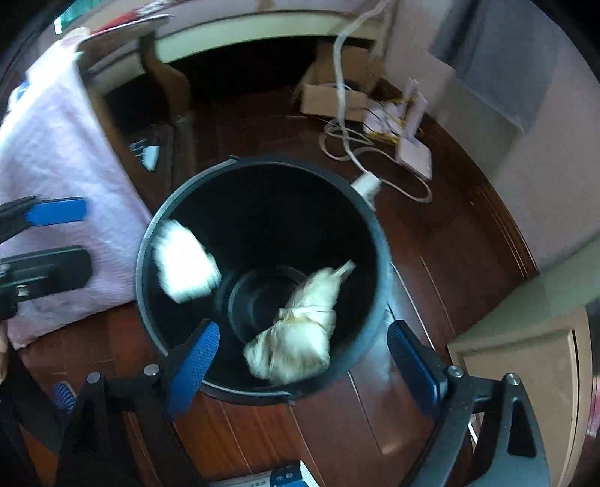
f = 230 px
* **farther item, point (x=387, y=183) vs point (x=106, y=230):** Point (x=387, y=183)
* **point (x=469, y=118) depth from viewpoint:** 18in
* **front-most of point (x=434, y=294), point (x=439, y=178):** Point (x=434, y=294)
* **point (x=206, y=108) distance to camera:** 26in
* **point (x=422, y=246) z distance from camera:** 19in
